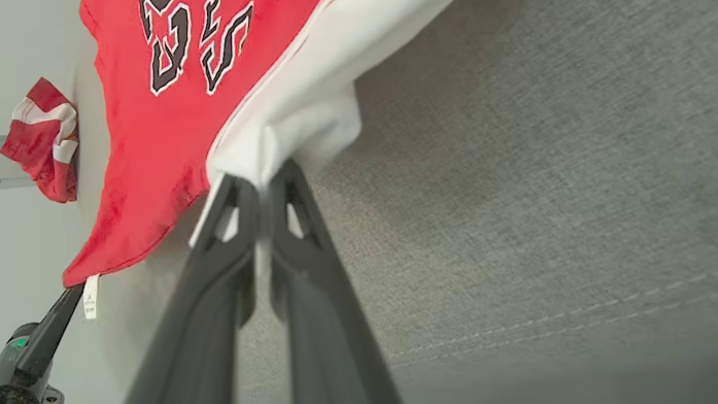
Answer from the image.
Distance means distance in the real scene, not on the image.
<question>Work out how far point x=526, y=237 is from point x=605, y=248.</question>
<answer>0.022 m.</answer>
<question>Work out how far point x=641, y=97 is from point x=552, y=116.</question>
<answer>0.022 m.</answer>
<question>Work out how far point x=506, y=285 is from point x=431, y=350.</question>
<answer>0.060 m.</answer>
<question>Of point x=526, y=237 and point x=641, y=97, which one is farther from the camera?</question>
<answer>Point x=526, y=237.</answer>
<question>Need depth of point x=672, y=128 from the camera.</question>
<answer>0.141 m.</answer>
<question>Which object lies further away from the lens, point x=431, y=350 or point x=552, y=116?</question>
<answer>Point x=431, y=350.</answer>
<question>Let me know the depth of point x=506, y=285.</question>
<answer>0.198 m.</answer>
<question>Depth reading at point x=605, y=248?</question>
<answer>0.168 m.</answer>
